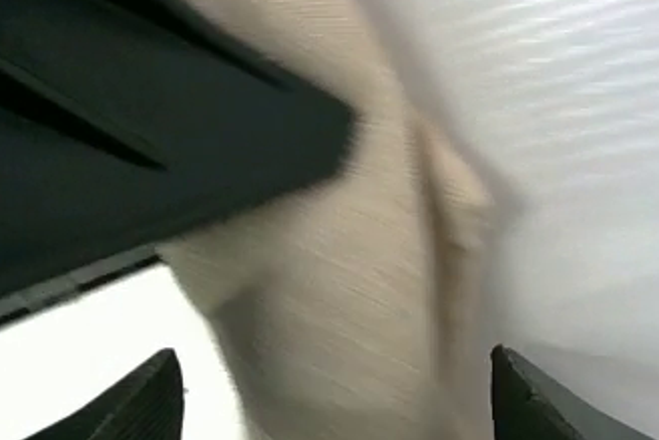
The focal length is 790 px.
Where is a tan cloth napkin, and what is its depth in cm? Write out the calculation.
Location: (336, 294)
Edges: (183, 286), (473, 177)
Apparent span = sqrt((473 - 183)**2 + (286 - 177)**2) = 310 px
Physical span ~ 6.0 cm
Distance from the camera = focal length * physical span / apparent span = 790 * 6.0 / 310 = 15.3 cm
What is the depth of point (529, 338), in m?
0.15
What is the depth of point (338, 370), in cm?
14.6
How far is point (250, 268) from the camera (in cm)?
14.8
